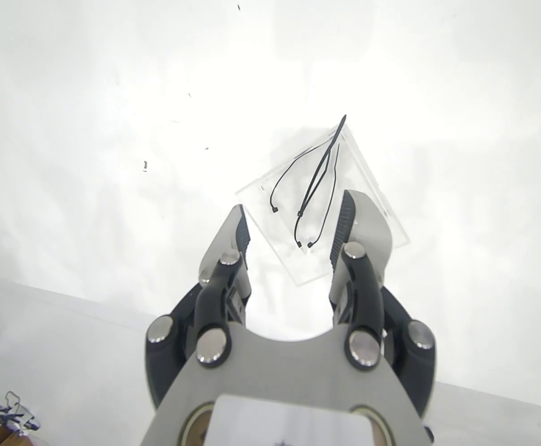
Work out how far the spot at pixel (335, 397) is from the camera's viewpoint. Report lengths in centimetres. roughly 5.2 centimetres
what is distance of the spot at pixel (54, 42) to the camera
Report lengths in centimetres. roughly 19.9 centimetres
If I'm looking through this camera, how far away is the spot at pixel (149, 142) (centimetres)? roughly 21.1 centimetres
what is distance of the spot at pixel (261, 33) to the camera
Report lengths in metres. roughly 0.142 metres
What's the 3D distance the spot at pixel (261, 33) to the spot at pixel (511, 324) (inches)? roughly 12.8 inches
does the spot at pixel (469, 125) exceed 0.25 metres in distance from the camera no
